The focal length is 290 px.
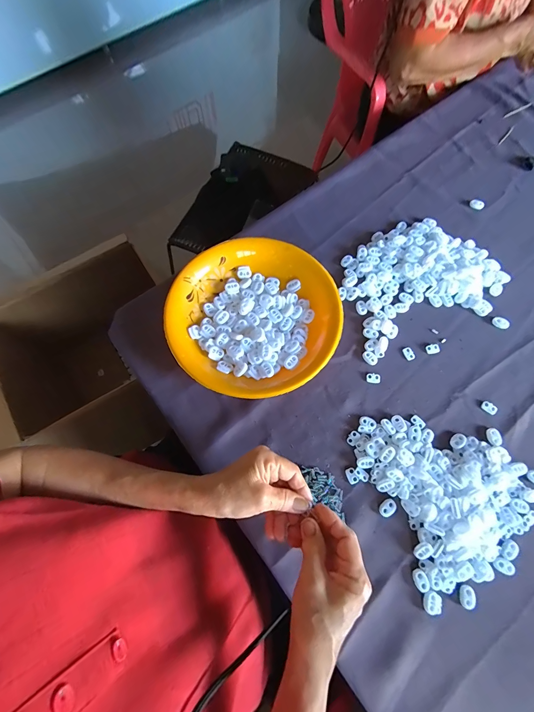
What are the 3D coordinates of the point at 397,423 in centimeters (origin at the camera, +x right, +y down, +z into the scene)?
(17.5, 9.0, 39.5)

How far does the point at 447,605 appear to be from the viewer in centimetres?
33.5

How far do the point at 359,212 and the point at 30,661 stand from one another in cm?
62.2

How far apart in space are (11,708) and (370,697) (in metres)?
0.341

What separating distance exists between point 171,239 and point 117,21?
204.6 cm

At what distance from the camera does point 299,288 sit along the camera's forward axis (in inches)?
17.78

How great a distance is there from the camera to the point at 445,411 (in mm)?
404

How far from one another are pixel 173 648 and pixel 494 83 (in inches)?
42.77

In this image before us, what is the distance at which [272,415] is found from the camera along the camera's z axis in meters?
0.401

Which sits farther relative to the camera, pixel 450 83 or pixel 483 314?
pixel 450 83

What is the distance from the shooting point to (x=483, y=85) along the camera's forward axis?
0.633 meters

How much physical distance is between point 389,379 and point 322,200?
1.105 ft

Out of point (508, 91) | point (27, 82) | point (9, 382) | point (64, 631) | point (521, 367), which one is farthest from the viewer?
point (27, 82)

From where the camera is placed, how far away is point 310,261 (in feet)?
1.447

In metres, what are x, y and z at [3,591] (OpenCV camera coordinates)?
(-0.156, 0.139, 0.174)

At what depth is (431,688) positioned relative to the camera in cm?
31.2

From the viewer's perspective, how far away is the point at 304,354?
0.407 meters

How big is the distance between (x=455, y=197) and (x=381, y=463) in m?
0.498

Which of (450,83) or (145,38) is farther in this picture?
(145,38)

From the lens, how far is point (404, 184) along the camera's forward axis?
546 millimetres

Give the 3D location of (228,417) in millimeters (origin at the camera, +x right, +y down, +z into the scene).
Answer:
(-52, 84, 400)

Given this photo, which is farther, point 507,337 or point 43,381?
point 43,381

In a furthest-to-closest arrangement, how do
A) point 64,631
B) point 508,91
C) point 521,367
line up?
point 508,91, point 521,367, point 64,631
